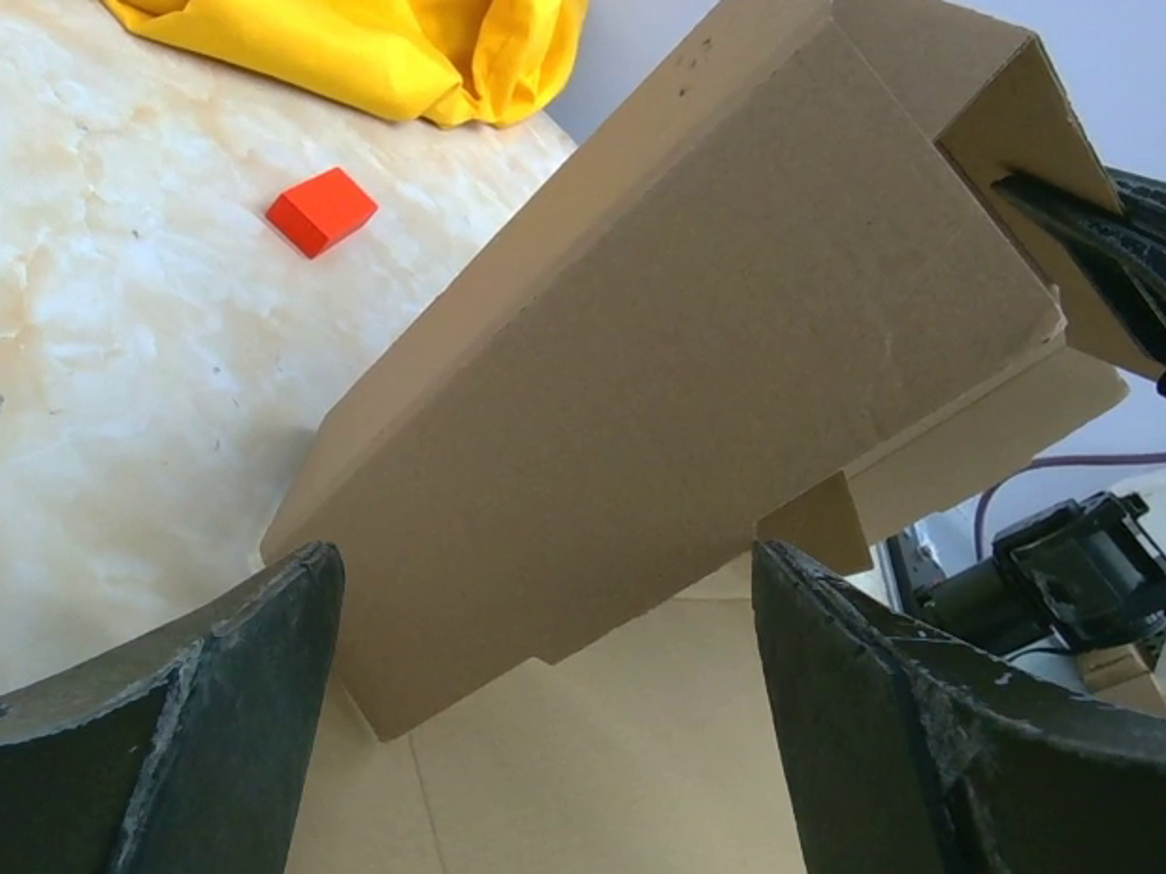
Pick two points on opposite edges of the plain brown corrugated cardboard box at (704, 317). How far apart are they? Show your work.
True size ≈ 20.8 cm
Opposite edges: (266, 537), (1076, 132)
Size in the image = √((1076 - 266)² + (537 - 132)²) = 906 px
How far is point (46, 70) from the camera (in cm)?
27.4
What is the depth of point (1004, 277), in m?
0.135
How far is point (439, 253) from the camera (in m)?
0.395
